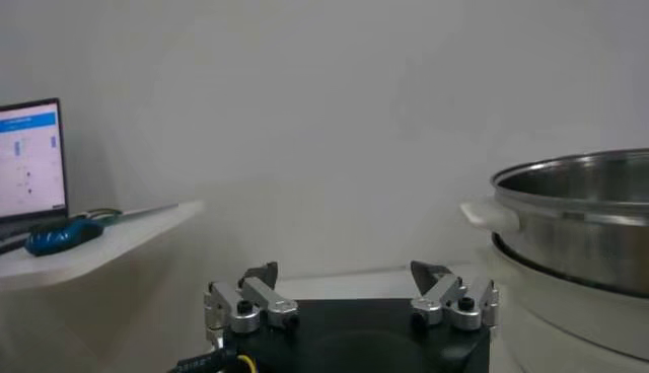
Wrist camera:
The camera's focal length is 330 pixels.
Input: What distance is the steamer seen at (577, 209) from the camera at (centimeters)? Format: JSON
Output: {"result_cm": 26.8}
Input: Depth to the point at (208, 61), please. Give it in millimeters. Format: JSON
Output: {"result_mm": 695}
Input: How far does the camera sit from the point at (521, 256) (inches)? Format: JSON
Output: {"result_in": 13.3}
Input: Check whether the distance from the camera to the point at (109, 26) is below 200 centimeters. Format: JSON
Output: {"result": true}
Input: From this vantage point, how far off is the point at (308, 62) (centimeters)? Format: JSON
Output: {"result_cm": 67.0}
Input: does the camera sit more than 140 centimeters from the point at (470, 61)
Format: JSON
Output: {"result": false}
